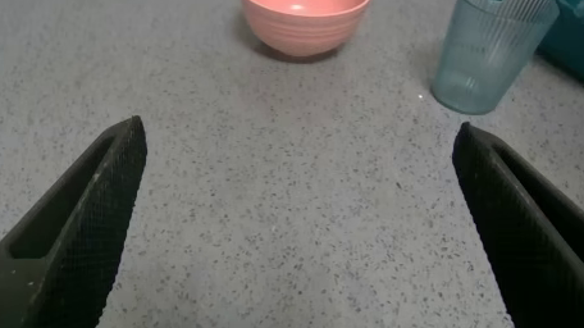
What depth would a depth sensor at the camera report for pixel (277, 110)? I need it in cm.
Seen from the camera, pixel (277, 110) lies at a depth of 41.2 cm.

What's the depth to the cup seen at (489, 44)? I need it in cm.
From the viewpoint of this photo, the cup seen at (489, 44) is 37.3 cm away.

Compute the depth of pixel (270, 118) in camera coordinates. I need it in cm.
The camera is separated from pixel (270, 118) by 40.3 cm.

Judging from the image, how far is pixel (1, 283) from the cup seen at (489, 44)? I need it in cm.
The distance separating pixel (1, 283) and the cup seen at (489, 44) is roughly 39.9 cm.

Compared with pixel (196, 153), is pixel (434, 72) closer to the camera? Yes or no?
No

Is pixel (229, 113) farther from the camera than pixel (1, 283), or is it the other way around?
Between pixel (229, 113) and pixel (1, 283), the object deeper in the scene is pixel (229, 113).

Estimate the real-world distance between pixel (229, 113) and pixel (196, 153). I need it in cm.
The actual distance between pixel (229, 113) and pixel (196, 153) is close to 6.2 cm.

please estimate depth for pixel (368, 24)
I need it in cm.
As far as I can tell, pixel (368, 24) is 54.6 cm from the camera.

